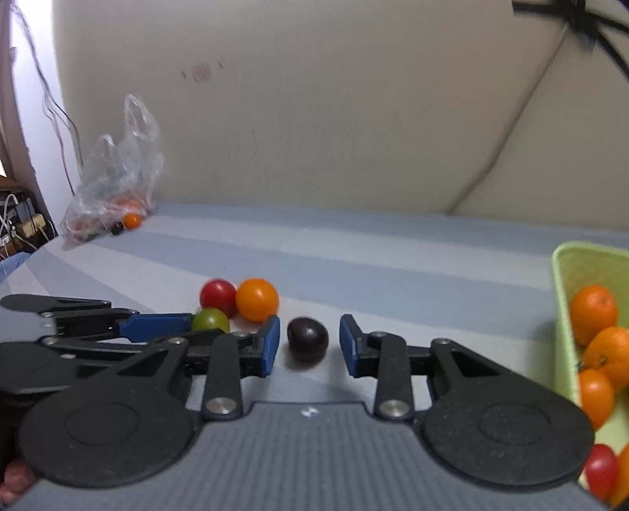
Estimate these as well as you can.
Input: Tell me how far into the scene the dark fruit at pixel (x=308, y=344) sits, measured from the camera. [cm]
Output: 15.4
Input: The spot at (x=381, y=389) is how far from the camera? [cm]
Output: 6.5
Input: Compute the depth of the spot at (x=162, y=145) in camera coordinates. [cm]
Output: 46.6
Input: Taking the spot at (x=65, y=355) as the closer one, how much farther is the spot at (x=537, y=331)? [cm]
Output: 5.1
Input: Where along the depth axis is the spot at (x=453, y=402), counting from the camera? [cm]
Output: 5.4
Input: What's the distance to the plastic bag at pixel (x=114, y=189) from the camera position? [cm]
Output: 43.4
